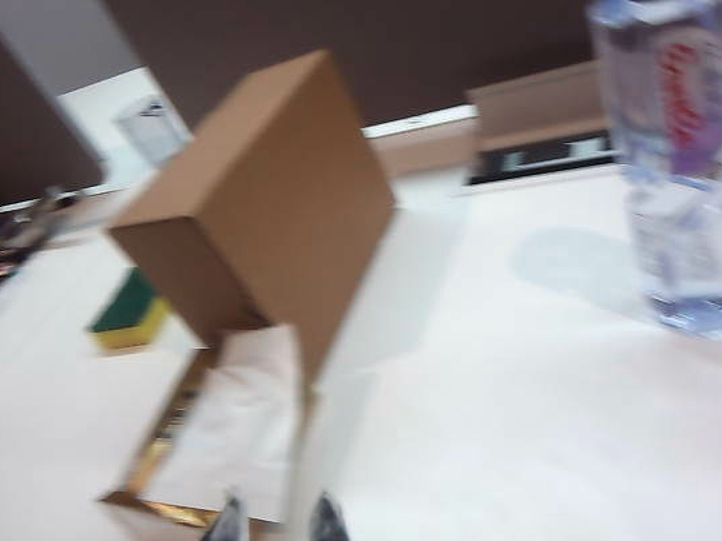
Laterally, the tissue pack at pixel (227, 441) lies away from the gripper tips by 6.8 cm to the left.
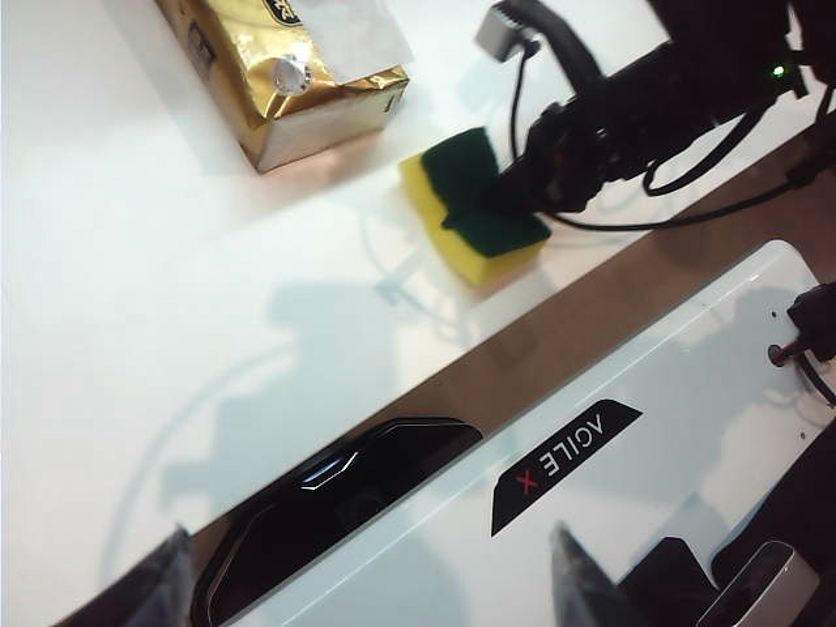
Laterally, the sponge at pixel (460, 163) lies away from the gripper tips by 2.7 cm to the right.
